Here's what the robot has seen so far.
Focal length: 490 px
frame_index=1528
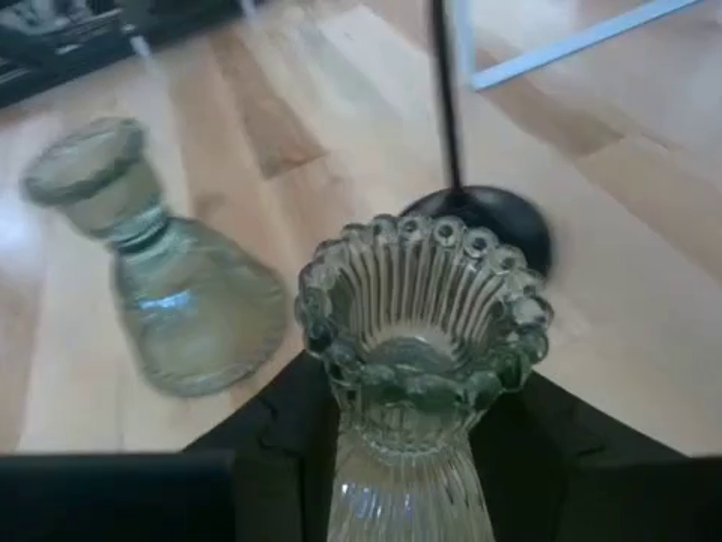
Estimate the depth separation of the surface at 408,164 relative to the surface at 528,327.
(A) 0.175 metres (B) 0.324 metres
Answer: (A) 0.175 metres
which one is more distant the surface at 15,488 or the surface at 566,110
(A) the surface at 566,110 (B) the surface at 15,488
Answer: (A) the surface at 566,110
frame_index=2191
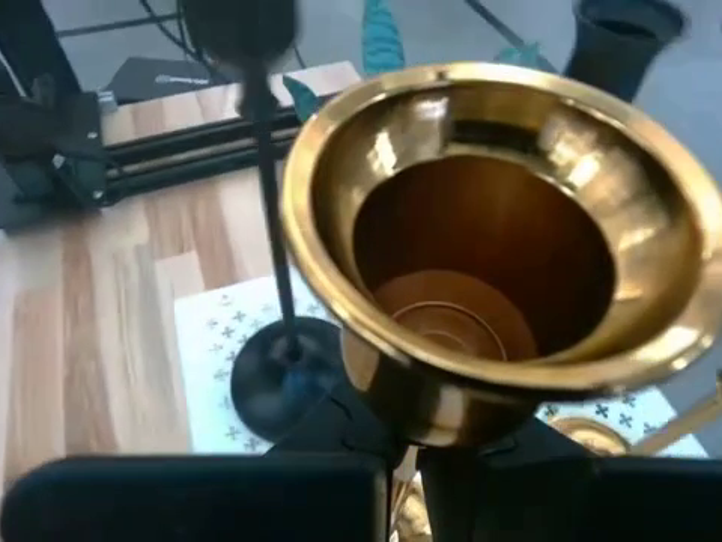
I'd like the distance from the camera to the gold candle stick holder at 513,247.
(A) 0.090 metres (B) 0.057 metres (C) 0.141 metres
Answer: (A) 0.090 metres
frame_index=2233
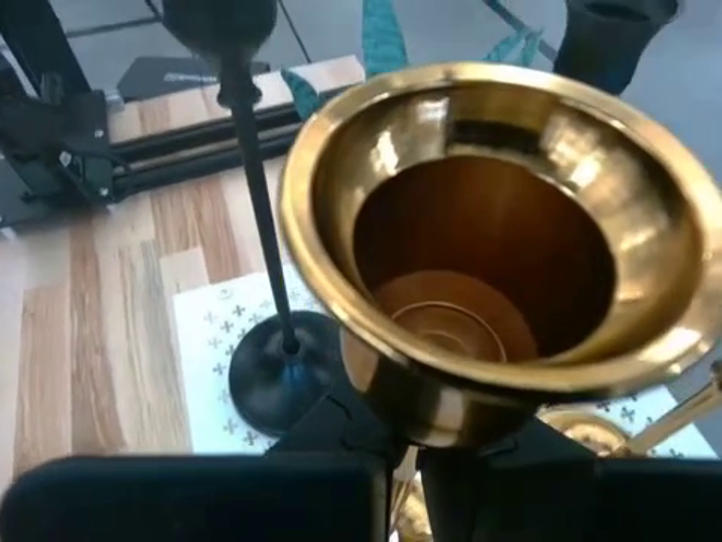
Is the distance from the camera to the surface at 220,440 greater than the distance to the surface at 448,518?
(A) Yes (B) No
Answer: (A) Yes
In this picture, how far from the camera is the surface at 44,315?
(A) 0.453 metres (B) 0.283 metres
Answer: (A) 0.453 metres
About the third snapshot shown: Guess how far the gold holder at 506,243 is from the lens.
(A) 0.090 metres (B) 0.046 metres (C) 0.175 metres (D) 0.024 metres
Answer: (A) 0.090 metres
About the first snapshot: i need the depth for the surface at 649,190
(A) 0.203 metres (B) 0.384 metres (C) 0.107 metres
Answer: (A) 0.203 metres
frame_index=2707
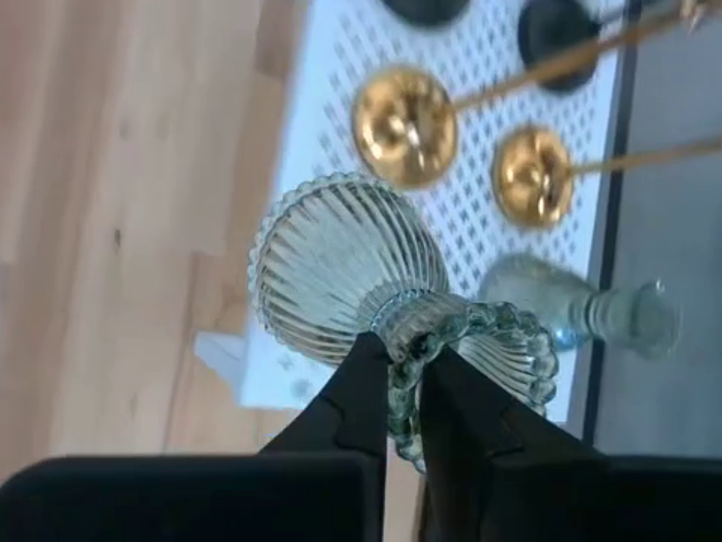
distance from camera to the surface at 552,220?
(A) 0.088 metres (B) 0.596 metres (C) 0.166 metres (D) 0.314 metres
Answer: (D) 0.314 metres
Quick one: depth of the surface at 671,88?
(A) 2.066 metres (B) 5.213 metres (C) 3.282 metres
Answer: (A) 2.066 metres
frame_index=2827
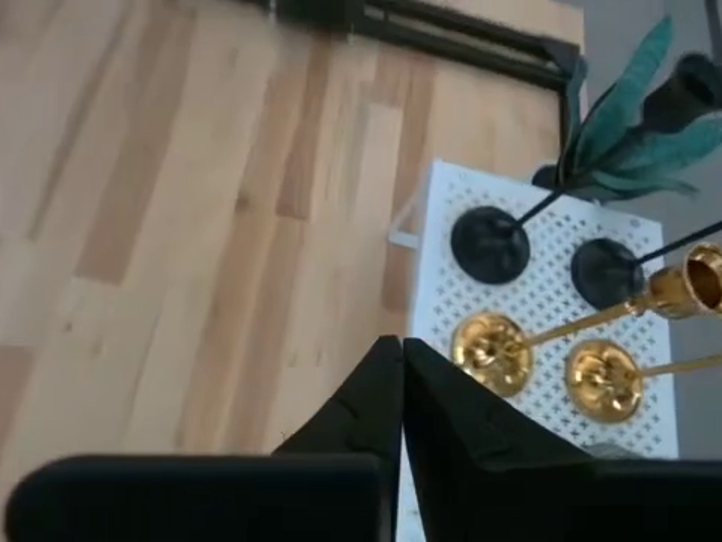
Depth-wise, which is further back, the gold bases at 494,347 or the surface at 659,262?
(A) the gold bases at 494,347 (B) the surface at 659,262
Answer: (B) the surface at 659,262
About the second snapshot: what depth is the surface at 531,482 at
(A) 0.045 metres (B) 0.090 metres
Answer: (A) 0.045 metres
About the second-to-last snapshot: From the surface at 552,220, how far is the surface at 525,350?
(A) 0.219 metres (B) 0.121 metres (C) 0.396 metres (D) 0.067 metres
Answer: (A) 0.219 metres
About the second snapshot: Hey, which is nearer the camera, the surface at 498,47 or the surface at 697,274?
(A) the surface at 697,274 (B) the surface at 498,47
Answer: (A) the surface at 697,274
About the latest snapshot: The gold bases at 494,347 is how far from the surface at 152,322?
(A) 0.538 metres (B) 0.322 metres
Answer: (B) 0.322 metres
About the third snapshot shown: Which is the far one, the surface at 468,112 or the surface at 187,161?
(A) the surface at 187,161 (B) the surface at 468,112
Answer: (A) the surface at 187,161
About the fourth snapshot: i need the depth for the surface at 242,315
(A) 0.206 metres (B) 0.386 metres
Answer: (B) 0.386 metres
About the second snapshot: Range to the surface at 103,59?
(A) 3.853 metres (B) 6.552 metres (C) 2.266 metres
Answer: (C) 2.266 metres
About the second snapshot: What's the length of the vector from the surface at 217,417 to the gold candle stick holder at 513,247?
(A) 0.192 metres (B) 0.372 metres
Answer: (A) 0.192 metres
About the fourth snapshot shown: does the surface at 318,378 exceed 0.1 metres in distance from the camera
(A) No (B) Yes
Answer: (B) Yes
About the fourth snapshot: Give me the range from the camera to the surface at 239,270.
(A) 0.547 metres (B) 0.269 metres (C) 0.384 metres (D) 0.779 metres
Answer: (C) 0.384 metres
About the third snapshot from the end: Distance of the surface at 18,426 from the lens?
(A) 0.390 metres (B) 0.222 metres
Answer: (A) 0.390 metres
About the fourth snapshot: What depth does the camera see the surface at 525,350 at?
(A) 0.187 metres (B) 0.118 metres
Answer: (B) 0.118 metres
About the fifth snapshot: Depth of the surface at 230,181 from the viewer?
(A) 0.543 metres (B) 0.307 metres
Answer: (A) 0.543 metres
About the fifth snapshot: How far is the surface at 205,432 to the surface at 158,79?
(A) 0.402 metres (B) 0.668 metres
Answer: (A) 0.402 metres
